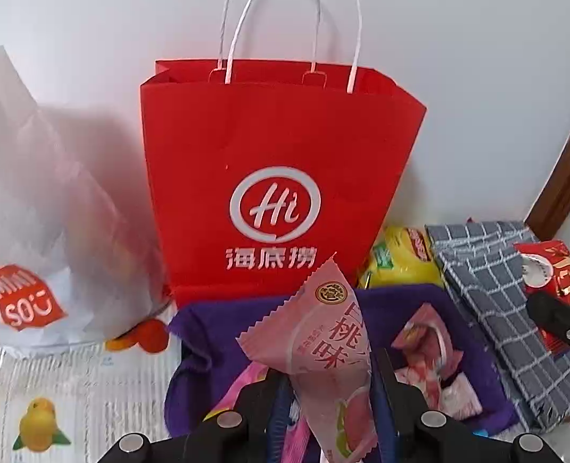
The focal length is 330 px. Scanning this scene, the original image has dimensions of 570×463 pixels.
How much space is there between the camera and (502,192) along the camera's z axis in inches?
19.83

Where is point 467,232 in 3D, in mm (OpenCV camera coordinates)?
(285, -5, 461)

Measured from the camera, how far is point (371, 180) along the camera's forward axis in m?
0.293

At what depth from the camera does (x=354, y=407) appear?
96mm

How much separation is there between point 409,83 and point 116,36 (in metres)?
0.332

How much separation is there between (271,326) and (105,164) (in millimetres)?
331

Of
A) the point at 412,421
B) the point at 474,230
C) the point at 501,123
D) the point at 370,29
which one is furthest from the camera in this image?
the point at 474,230

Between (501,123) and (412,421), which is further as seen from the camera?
(501,123)

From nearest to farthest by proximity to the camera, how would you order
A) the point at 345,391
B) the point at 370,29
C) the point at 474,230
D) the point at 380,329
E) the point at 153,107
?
1. the point at 345,391
2. the point at 153,107
3. the point at 370,29
4. the point at 380,329
5. the point at 474,230

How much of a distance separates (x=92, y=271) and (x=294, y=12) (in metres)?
0.314

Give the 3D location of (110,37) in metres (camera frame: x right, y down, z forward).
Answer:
(-0.180, -0.198, 0.251)

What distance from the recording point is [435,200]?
485 millimetres

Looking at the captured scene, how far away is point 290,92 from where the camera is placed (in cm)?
23.0

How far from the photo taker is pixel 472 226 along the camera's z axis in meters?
0.467

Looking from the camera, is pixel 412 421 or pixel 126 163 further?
pixel 126 163

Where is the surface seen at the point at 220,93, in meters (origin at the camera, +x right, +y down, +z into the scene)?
(-0.050, -0.101, 0.223)

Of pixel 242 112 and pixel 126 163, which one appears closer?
pixel 242 112

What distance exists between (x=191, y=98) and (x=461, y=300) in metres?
0.390

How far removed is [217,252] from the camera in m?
0.327

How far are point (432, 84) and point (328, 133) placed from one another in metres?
0.207

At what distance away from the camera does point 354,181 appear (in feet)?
0.960

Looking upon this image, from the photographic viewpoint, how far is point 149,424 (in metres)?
0.262

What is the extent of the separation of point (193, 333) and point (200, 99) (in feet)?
0.754
